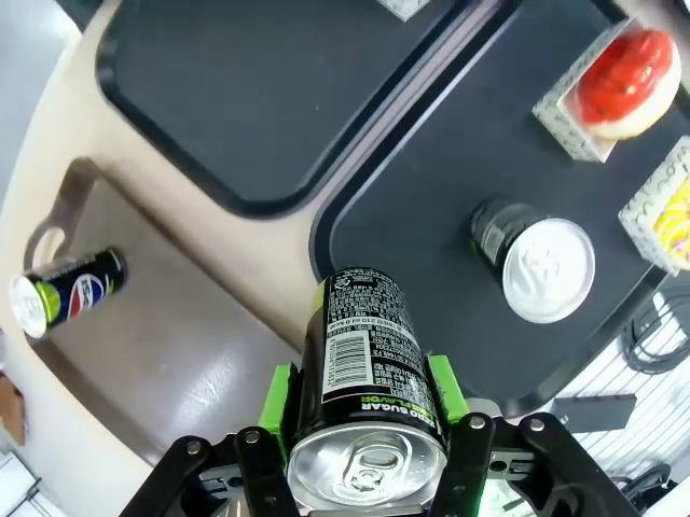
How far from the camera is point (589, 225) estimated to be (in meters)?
0.280

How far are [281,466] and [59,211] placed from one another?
0.385m

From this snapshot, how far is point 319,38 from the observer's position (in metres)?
0.259

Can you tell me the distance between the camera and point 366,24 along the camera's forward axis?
252 mm

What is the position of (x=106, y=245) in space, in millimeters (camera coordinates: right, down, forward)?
(-248, -34, 337)

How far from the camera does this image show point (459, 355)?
329mm

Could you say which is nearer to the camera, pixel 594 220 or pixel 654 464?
pixel 594 220

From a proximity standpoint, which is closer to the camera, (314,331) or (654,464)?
(314,331)

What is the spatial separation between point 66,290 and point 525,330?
390 mm

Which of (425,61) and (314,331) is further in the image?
(425,61)

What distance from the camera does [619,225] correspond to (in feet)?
0.906

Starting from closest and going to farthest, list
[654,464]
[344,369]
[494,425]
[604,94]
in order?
[494,425]
[344,369]
[604,94]
[654,464]

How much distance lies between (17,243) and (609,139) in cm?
60.8

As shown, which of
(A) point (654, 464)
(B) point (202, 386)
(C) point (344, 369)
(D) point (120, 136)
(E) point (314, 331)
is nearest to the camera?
(C) point (344, 369)

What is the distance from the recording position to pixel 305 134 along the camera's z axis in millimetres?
285

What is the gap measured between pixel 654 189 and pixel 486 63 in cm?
17.0

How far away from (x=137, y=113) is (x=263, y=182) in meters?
0.142

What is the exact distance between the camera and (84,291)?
0.916ft

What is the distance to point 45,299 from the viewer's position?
0.235 meters

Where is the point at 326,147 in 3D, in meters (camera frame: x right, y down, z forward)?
(-0.020, -0.101, 0.287)

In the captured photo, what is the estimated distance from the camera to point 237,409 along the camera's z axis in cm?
37.9

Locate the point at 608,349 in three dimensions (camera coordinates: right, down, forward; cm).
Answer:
(36.9, 10.2, 47.2)

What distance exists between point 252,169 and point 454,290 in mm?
191
